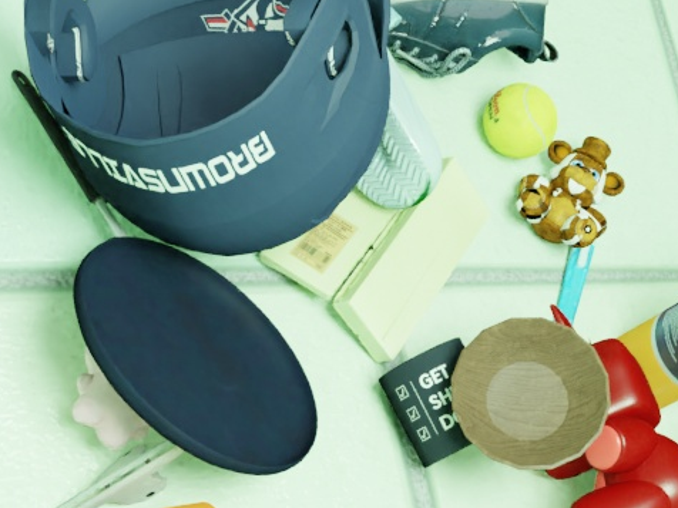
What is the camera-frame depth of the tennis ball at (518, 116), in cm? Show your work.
Opposite edges: (479, 120), (557, 120)
True span across the line of sight ≈ 6.8 cm
Span in the image = 557 − 479 = 78 px
Focal length ≈ 1310 px
Distance = focal length × true span ÷ span in the image = 1310 × 6.8 ÷ 78 = 114.2 cm
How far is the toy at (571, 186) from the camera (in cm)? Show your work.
Opposite edges: (585, 137), (585, 247)
True span across the line of sight ≈ 9.7 cm
Span in the image = 247 − 137 = 110 px
Distance = focal length × true span ÷ span in the image = 1310 × 9.7 ÷ 110 = 115.5 cm
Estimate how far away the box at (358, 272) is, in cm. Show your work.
Opposite edges: (458, 163), (330, 309)
True span across the line of sight ≈ 15.6 cm
Span in the image = √((458 − 330)² + (309 − 163)²) = 194 px
Distance = focal length × true span ÷ span in the image = 1310 × 15.6 ÷ 194 = 105.3 cm
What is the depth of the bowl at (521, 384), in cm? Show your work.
Opposite edges: (451, 393), (609, 393)
True span across the line of sight ≈ 11.6 cm
Span in the image = 609 − 451 = 158 px
Distance = focal length × true span ÷ span in the image = 1310 × 11.6 ÷ 158 = 96.2 cm
